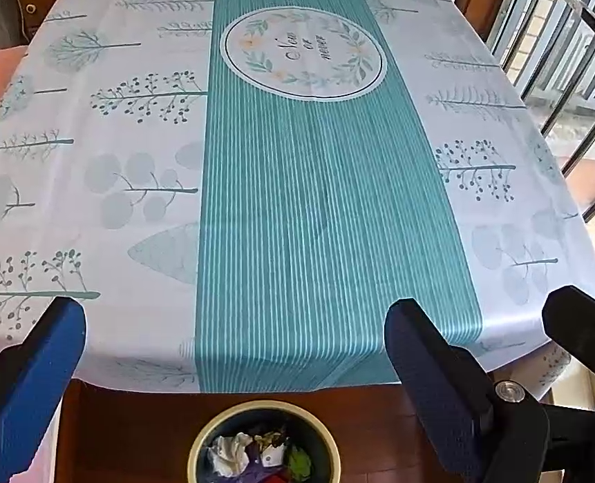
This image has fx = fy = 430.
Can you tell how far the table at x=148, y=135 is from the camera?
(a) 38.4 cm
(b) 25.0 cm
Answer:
a
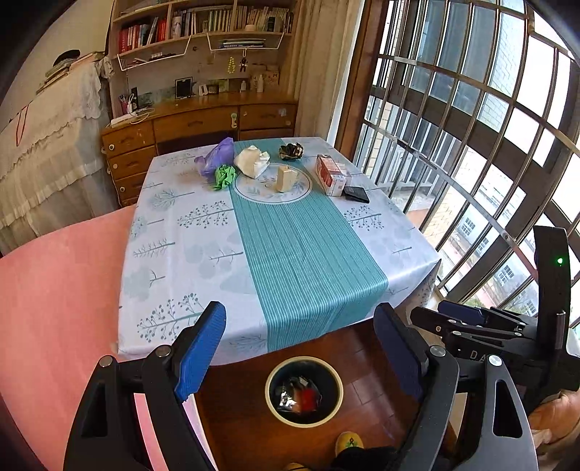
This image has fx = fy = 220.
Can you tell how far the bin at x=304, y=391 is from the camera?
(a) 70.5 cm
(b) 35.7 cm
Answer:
a
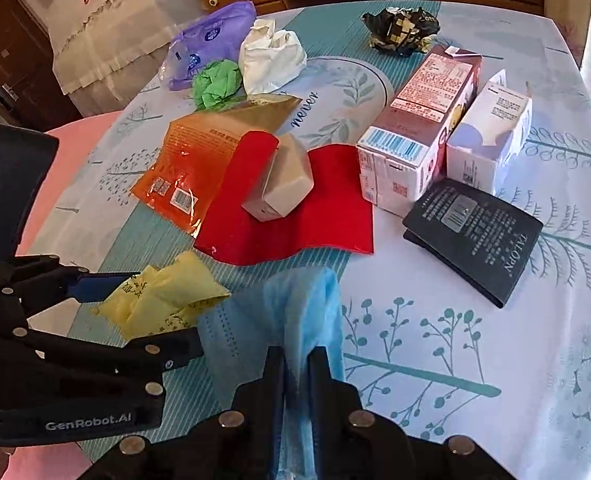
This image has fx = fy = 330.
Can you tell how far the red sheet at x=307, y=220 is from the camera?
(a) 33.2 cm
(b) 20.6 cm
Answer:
b
